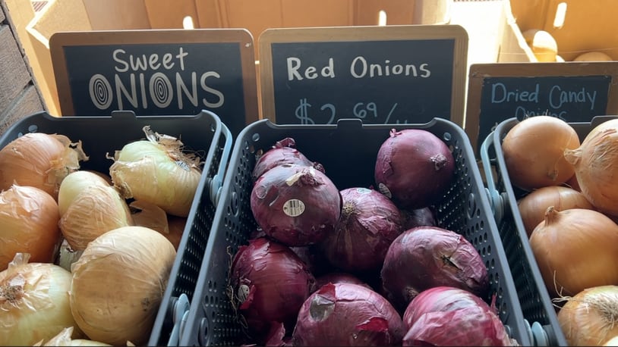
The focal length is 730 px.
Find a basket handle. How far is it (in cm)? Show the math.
Position in the image: (490, 179)
Opposite edges: (485, 138), (498, 221)
Apparent size = √((498 − 485)² + (221 − 138)²) = 84 px
Actual size ≈ 8.1 cm
Distance from the camera = focal length × actual size / apparent size = 730 × 8.1 / 84 = 70.4 cm
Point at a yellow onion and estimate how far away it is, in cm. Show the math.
Position in the image: (157, 173)
Opposite edges: (115, 153), (196, 190)
Apparent size = √((196 − 115)² + (190 − 153)²) = 89 px
Actual size ≈ 9.0 cm
Distance from the camera = focal length × actual size / apparent size = 730 × 9.0 / 89 = 73.8 cm
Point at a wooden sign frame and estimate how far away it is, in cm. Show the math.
Position in the image: (156, 39)
Opposite edges: (49, 50), (254, 57)
Apparent size = √((254 − 49)² + (57 − 50)²) = 205 px
Actual size ≈ 23.8 cm
Distance from the camera = focal length × actual size / apparent size = 730 × 23.8 / 205 = 84.8 cm
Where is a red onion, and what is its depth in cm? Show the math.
Position in the image: (431, 264)
Opposite edges: (382, 268), (482, 261)
Apparent size = √((482 − 382)² + (268 − 261)²) = 100 px
Actual size ≈ 8.7 cm
Distance from the camera = focal length × actual size / apparent size = 730 × 8.7 / 100 = 63.5 cm
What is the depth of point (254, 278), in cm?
63.8
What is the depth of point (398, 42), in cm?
82.6
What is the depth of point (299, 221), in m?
0.650
